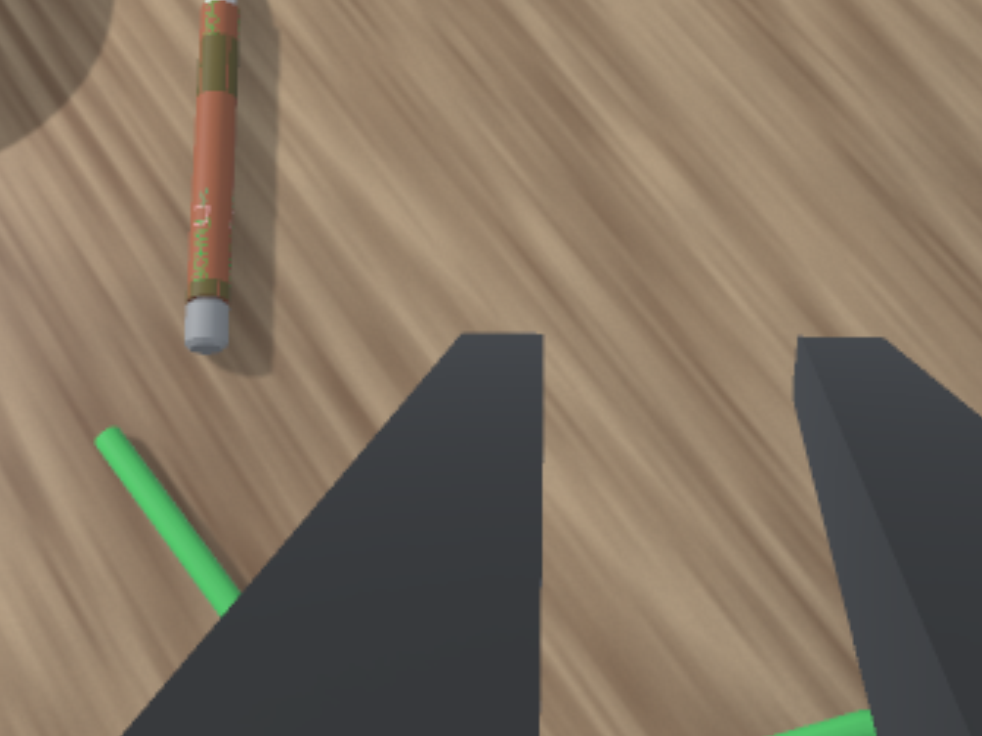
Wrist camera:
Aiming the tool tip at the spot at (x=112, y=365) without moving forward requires 3.5 inches to the left and 2.7 inches down.
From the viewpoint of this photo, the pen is 9.4 inches away.
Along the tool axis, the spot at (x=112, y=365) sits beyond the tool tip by 4.3 inches.
